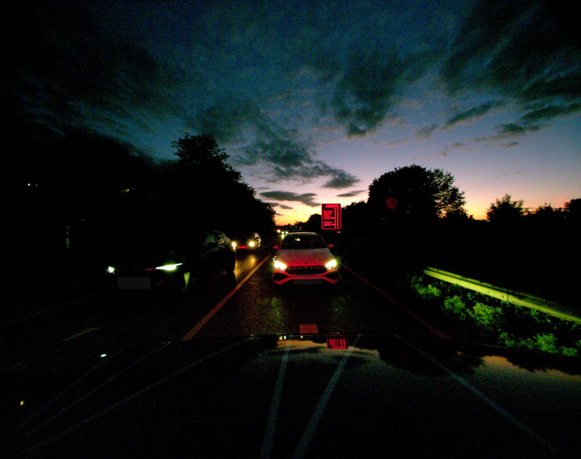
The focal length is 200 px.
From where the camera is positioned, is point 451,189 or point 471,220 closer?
point 451,189

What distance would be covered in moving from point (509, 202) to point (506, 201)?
1178mm

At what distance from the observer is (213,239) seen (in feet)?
21.9

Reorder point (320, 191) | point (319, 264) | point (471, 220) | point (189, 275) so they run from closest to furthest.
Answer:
point (189, 275)
point (319, 264)
point (320, 191)
point (471, 220)

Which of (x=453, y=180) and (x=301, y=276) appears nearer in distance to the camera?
(x=301, y=276)

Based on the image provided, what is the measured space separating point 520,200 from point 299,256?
39130mm

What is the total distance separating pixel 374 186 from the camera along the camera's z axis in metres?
39.3

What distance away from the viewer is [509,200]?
2802 centimetres

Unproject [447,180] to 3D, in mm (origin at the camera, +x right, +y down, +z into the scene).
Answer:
(22934, -7478, 30056)

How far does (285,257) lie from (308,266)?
961 mm

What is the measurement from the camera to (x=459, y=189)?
2956cm

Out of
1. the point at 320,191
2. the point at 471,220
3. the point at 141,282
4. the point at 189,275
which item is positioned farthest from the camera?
the point at 471,220

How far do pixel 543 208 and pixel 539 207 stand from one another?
7.33 feet

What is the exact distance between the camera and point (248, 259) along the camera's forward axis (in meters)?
12.1

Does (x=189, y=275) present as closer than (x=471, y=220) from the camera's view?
Yes

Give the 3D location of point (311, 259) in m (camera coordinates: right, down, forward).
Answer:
(0.53, 0.74, 5.53)

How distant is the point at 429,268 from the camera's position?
16.4ft

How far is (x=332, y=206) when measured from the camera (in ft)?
86.0

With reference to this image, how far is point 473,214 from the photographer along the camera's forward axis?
6201cm

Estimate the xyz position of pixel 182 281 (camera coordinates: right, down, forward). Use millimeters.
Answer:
(-2357, 1069, 4410)

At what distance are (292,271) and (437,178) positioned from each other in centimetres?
3340

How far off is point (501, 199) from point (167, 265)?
40686 millimetres

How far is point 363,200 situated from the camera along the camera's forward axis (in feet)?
186
